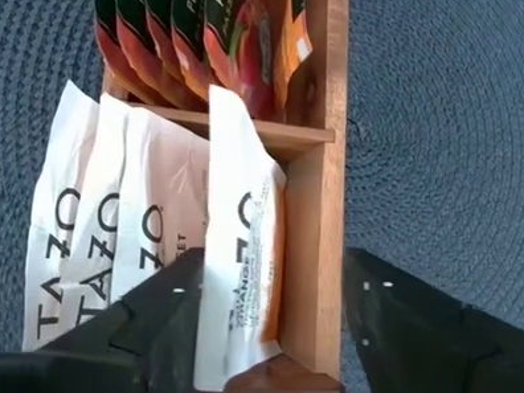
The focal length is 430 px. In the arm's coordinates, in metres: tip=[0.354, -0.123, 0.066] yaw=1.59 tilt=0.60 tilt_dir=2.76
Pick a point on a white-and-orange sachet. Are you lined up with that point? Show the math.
White-and-orange sachet: pixel (237, 269)
Spot straight below the gripper: (261, 266)
Gap right in the picture ≈ -0.008 m
Gap up in the picture ≈ -0.001 m
Picture right, in the arm's axes = (cos(yaw), sin(yaw)) = (cos(1.59), sin(1.59)) = (-0.019, 1.000)
Picture up, in the arm's axes = (-sin(yaw), cos(yaw)) = (-1.000, -0.019)
Move = gap right × picture right + gap up × picture up = -0.008 × (-0.019, 1.000) + (-0.001) × (-1.000, -0.019) = (0.001, -0.008) m
Goal = tip + move = (0.354, -0.123) + (0.001, -0.008) = (0.355, -0.131) m
Length of the move = √(0.001² + (-0.008)²) = 0.008 m
Lined up (within 0.02 m)? 0.008 < 0.02, so yes
